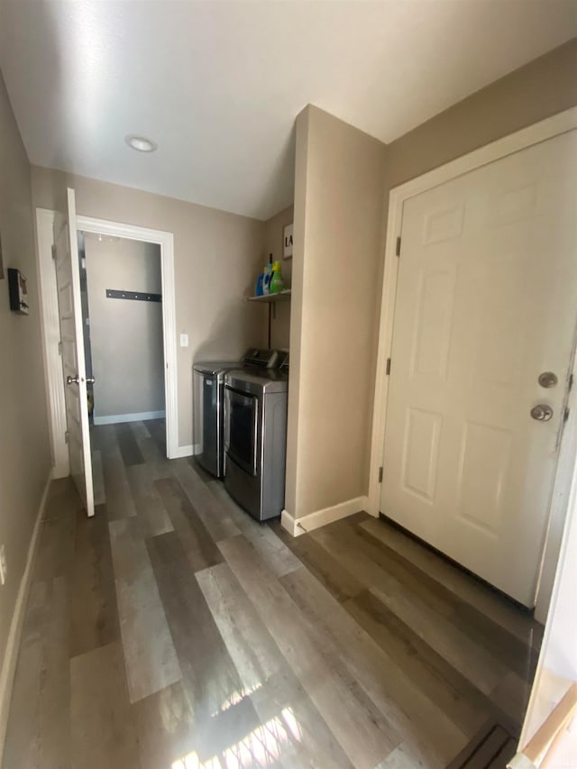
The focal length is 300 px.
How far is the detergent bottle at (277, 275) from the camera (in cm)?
260.7
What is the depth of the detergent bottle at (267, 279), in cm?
274.4
